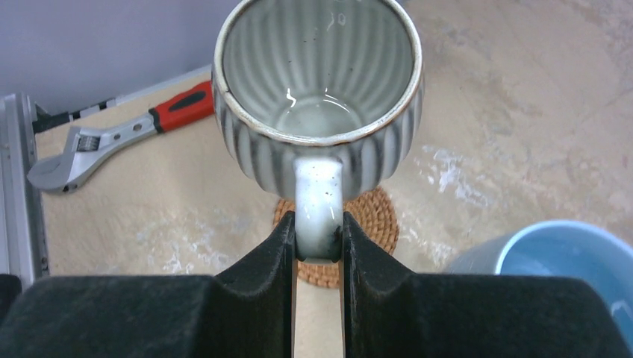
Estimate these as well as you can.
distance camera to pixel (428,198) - 0.292 m
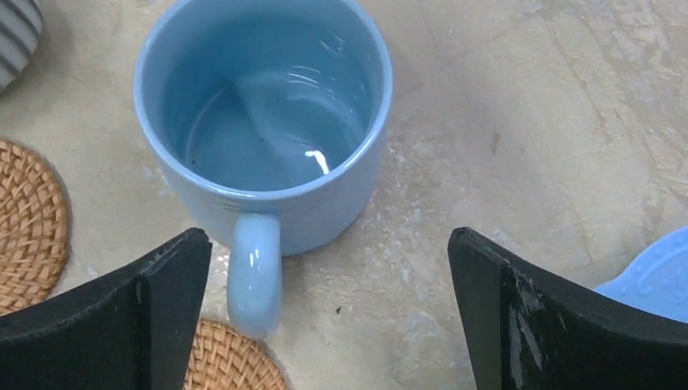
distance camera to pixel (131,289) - 0.094 m
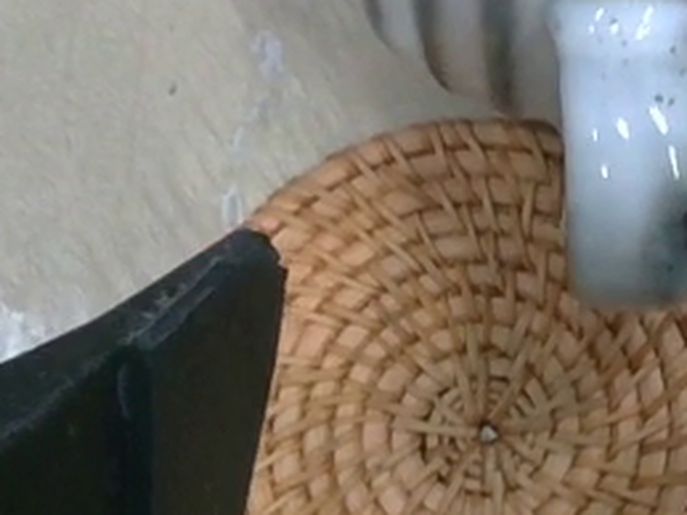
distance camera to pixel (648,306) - 0.141 m
